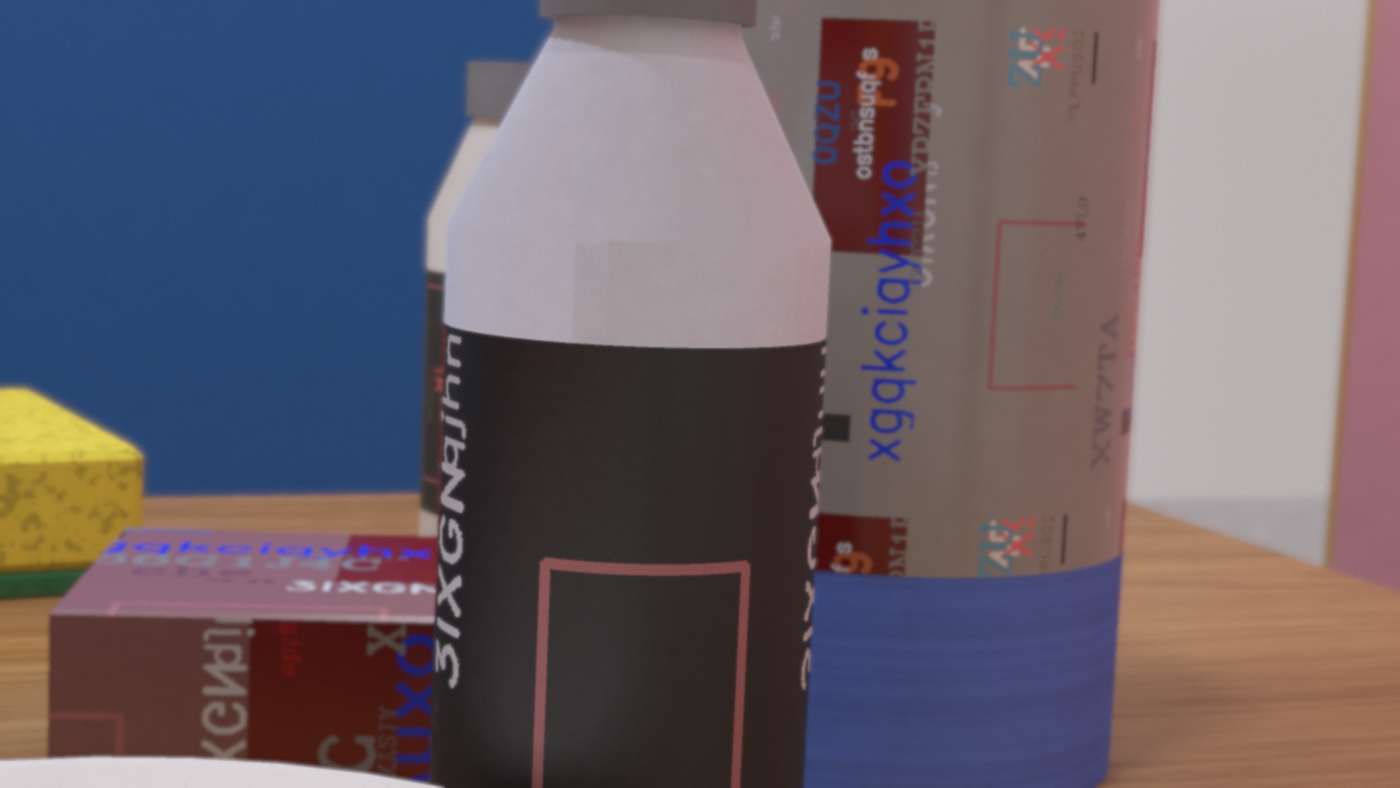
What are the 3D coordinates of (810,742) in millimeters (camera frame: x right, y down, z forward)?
(18, 57, 360)

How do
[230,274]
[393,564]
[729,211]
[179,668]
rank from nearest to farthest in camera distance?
1. [729,211]
2. [179,668]
3. [393,564]
4. [230,274]

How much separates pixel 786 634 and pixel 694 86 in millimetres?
75

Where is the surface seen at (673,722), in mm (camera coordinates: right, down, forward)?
(-3, 43, 291)

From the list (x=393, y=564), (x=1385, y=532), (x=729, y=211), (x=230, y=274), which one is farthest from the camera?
(x=230, y=274)

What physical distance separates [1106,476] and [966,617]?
37 mm

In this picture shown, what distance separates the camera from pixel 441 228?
0.526 metres

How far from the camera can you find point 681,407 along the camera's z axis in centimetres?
28.6

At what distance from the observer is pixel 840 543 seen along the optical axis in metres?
0.356

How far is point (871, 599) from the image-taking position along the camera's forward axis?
35.6 centimetres

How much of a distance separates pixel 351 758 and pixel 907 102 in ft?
0.458

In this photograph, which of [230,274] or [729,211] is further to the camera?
[230,274]

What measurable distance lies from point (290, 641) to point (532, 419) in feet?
0.303

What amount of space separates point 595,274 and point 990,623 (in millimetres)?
110

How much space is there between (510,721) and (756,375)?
2.22 inches

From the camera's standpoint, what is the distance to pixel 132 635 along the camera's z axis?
0.357 metres

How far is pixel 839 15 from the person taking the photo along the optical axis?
13.65 inches

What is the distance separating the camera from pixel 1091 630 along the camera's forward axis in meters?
0.374

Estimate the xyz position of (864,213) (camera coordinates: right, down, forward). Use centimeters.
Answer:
(2.6, -2.9, 34.9)

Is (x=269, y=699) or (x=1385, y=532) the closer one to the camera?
(x=269, y=699)

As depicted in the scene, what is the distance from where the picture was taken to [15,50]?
913 mm

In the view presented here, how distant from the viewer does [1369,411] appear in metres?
0.758

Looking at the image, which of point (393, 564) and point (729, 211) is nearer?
point (729, 211)
